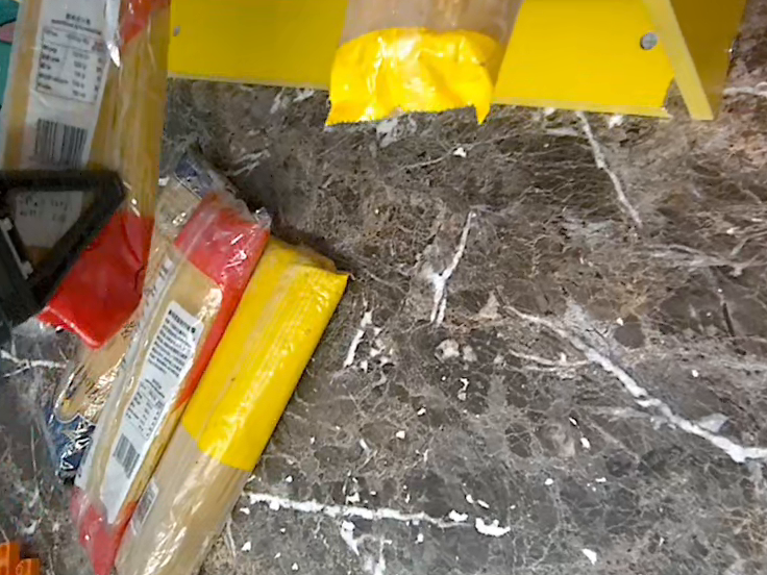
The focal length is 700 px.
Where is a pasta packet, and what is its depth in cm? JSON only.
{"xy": [87, 84], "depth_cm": 34.9}
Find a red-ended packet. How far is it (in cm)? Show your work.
Location: (204, 263)
Endpoints: (79, 531), (235, 198)
Apparent size = sqrt((235 - 79)**2 + (531 - 198)**2) = 368 px
Physical size ~ 27.5 cm
Depth = focal length * physical size / apparent size = 700 * 27.5 / 368 = 52.3 cm
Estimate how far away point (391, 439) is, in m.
0.45
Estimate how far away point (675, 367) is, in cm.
36.6
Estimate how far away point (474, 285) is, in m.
0.44
